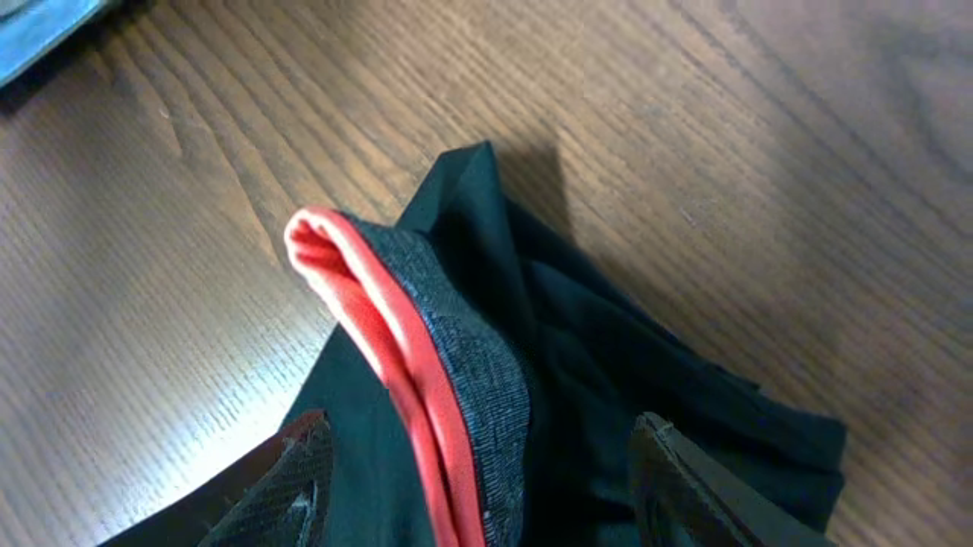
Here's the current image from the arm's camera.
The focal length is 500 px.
Would the hand remain short of the black fabric at (610, 369) following a 16 centimeters forward move along its axis? Answer yes or no. -> no
What lateral correction lines the TCP up with the black fabric at (610, 369) in cm? -> 4.6 centimeters to the right
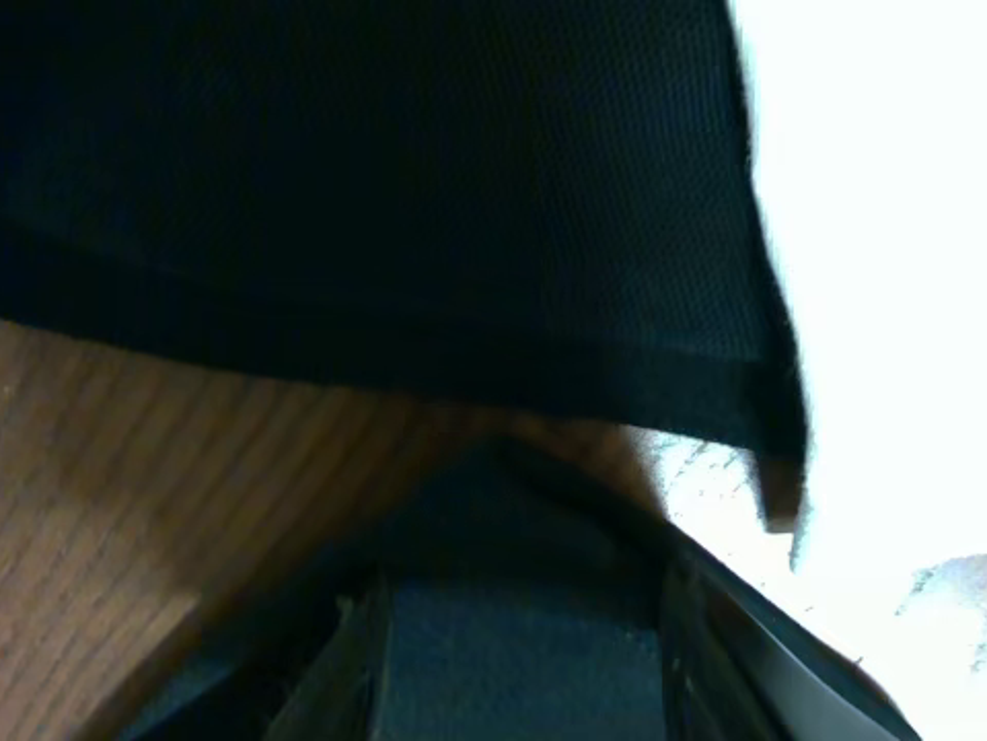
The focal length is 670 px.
What lateral correction lines the TCP up with the black fabric at (410, 194) in cm? -> 1.2 centimeters to the left
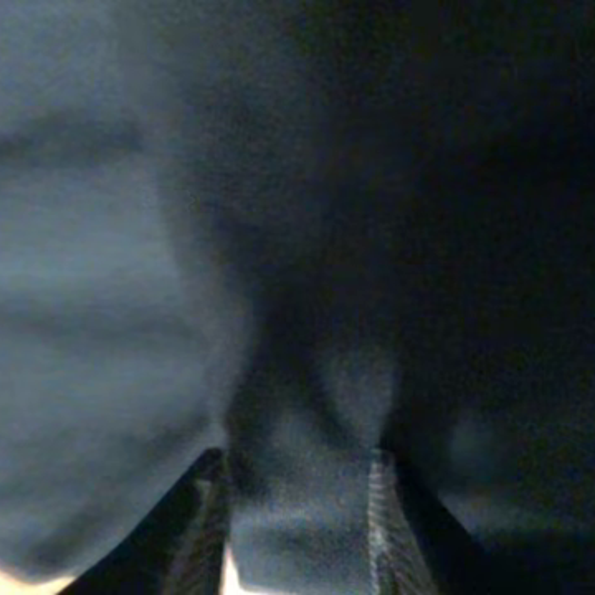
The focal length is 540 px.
What lateral correction lines the TCP up with the black fabric at (461, 238) in cm? -> 2.8 centimeters to the right
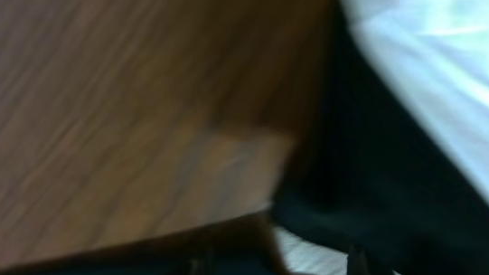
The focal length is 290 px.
What lateral correction lines the TCP up with the black fabric at (383, 197) in cm? -> 4.5 centimeters to the right
